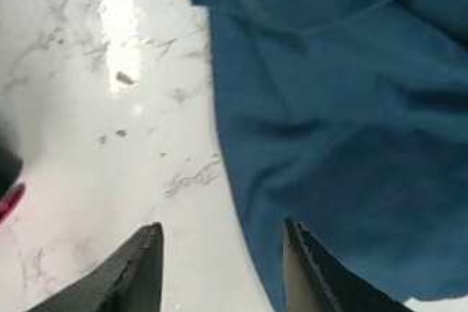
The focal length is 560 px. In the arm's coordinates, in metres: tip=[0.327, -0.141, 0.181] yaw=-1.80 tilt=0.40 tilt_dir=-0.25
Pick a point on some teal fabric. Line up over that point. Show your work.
Teal fabric: at (465, 139)
Where the gripper would land: (222, 55)
Error right in the image ≈ 0.123 m
Error up in the image ≈ -0.033 m
Image right, in the arm's axes = (cos(yaw), sin(yaw)) = (cos(-1.80), sin(-1.80)) = (-0.227, -0.974)
Image up, in the arm's axes = (-sin(yaw), cos(yaw)) = (0.974, -0.227)
Move = error right × image right + error up × image up = 0.123 × (-0.227, -0.974) + (-0.033) × (0.974, -0.227) = (-0.060, -0.112) m
New position = tip + move = (0.327, -0.141) + (-0.060, -0.112) = (0.267, -0.253) m
Distance to move = √((-0.060)² + (-0.112)²) = 0.127 m
Lined up before the move (within 0.02 m)? 0.127 ≥ 0.02, so no
